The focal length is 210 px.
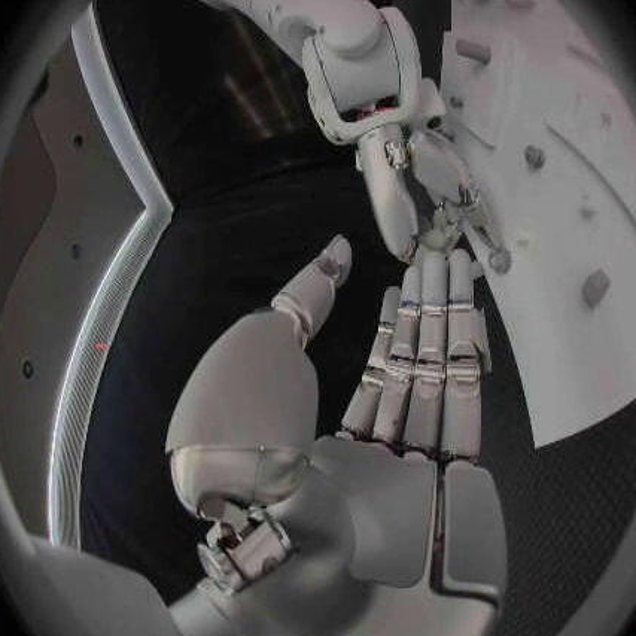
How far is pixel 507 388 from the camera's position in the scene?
0.565 feet

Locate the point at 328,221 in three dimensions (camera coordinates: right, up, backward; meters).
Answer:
(0.058, 0.457, -1.149)

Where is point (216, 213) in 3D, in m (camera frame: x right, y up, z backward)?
(-0.778, 0.636, -1.382)

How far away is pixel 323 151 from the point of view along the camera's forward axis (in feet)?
4.318

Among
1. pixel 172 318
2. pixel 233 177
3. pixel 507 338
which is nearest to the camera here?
pixel 507 338

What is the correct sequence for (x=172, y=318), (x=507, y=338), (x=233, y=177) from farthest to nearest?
1. (x=233, y=177)
2. (x=172, y=318)
3. (x=507, y=338)

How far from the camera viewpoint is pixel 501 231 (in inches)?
6.46

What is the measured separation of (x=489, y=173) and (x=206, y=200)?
6.251ft

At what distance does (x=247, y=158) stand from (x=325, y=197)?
658 millimetres

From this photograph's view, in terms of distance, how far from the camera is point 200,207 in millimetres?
1473

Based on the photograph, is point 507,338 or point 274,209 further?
point 274,209

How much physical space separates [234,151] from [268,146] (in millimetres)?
253

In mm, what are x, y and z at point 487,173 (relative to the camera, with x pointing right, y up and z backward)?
(204, 144, -171)

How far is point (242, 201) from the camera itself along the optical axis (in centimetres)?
139.4

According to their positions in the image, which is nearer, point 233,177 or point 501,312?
point 501,312

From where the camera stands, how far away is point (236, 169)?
135.4cm

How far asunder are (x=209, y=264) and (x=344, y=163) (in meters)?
1.136

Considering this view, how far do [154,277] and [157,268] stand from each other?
0.234 ft

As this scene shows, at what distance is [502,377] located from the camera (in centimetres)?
18.1

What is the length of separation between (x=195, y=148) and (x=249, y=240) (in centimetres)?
76.4

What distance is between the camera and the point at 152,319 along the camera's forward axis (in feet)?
3.352

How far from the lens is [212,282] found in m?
1.065

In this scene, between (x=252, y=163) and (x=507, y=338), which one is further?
(x=252, y=163)
